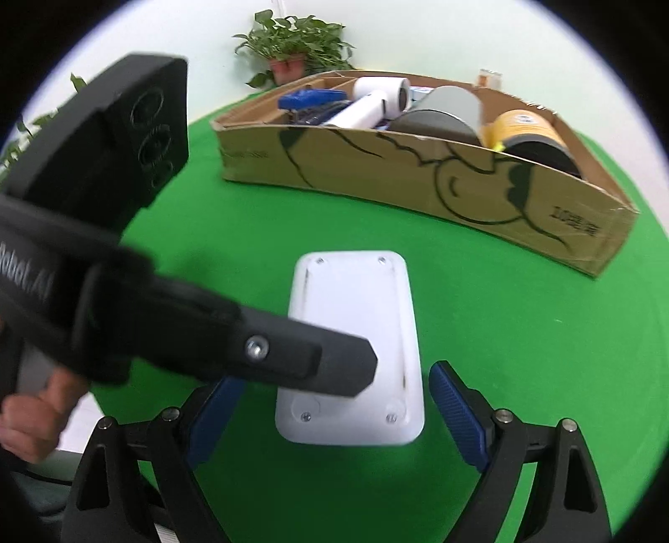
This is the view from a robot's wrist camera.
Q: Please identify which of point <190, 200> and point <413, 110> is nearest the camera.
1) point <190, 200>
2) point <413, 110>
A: 2
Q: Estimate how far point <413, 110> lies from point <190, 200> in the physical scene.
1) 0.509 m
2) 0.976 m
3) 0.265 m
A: 3
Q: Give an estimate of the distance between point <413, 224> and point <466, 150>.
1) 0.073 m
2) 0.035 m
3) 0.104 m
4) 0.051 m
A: 1
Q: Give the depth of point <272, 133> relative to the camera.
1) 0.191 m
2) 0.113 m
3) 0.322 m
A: 1
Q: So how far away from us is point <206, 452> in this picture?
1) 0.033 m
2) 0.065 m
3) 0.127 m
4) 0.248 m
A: 2
